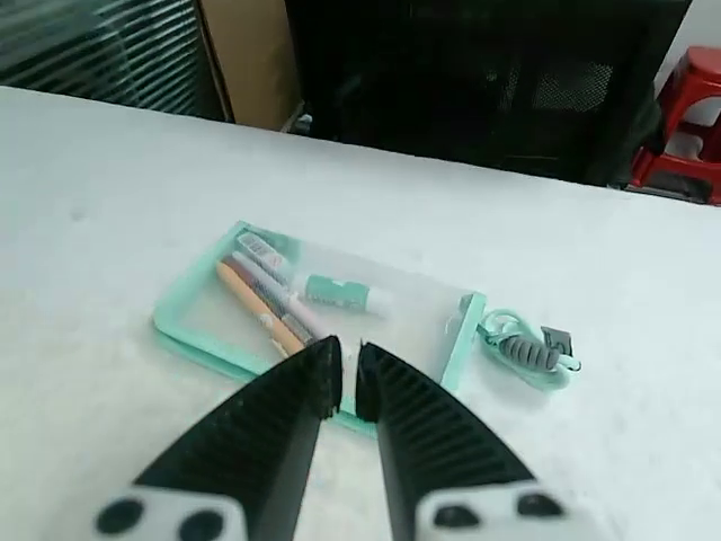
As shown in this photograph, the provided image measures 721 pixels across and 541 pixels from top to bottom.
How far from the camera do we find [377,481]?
31.6 cm

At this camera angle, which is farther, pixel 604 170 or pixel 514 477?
pixel 604 170

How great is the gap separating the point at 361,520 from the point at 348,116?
1.915ft

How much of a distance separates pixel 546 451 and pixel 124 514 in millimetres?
317

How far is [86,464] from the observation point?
0.314 metres

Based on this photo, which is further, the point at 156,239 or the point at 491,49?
the point at 491,49

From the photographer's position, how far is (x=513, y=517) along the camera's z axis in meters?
0.075

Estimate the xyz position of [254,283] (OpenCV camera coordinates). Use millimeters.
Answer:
(-93, 10, 406)

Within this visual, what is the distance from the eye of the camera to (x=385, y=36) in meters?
0.624

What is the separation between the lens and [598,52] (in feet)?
1.803

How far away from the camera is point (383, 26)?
612 mm

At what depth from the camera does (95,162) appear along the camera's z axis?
55.2 centimetres

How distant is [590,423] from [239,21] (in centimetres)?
124.3

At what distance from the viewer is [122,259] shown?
0.448 m

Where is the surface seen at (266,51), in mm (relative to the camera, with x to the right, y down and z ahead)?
(-290, -611, 1418)

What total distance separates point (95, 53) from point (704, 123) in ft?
5.478

